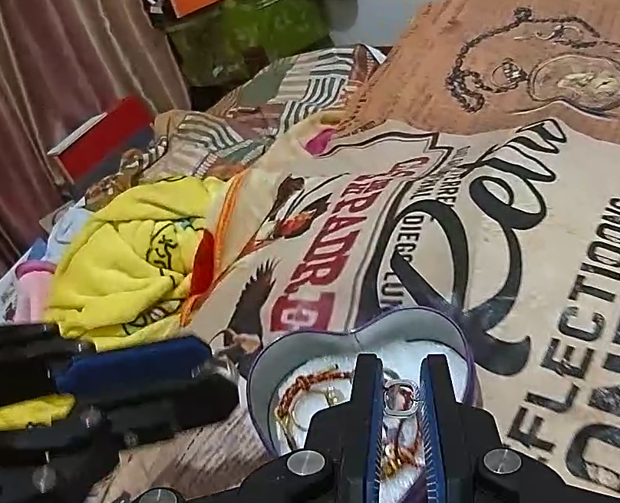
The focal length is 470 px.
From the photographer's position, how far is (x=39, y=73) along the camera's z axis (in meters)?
1.50

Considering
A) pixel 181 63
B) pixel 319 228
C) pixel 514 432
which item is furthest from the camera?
pixel 181 63

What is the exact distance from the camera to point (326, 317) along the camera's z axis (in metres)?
0.27

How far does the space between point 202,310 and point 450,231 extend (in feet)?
0.66

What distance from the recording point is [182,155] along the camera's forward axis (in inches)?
34.48

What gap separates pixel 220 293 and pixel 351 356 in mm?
159

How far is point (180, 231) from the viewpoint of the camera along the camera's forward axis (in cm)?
52.7

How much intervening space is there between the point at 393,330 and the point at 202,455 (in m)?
0.12

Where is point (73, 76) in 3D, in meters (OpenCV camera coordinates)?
(-0.944, -0.664, 1.590)

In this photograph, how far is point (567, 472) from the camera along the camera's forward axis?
161 mm

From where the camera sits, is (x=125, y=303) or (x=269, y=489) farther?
(x=125, y=303)

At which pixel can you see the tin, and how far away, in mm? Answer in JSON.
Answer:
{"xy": [285, 361], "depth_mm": 220}

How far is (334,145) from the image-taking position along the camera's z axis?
53.2cm

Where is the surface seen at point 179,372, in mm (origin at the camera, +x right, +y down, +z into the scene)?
(-49, 44, 166)

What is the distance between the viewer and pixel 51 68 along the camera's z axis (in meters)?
1.53

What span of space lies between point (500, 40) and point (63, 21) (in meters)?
1.68

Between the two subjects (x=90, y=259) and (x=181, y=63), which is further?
(x=181, y=63)

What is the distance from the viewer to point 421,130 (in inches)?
18.86
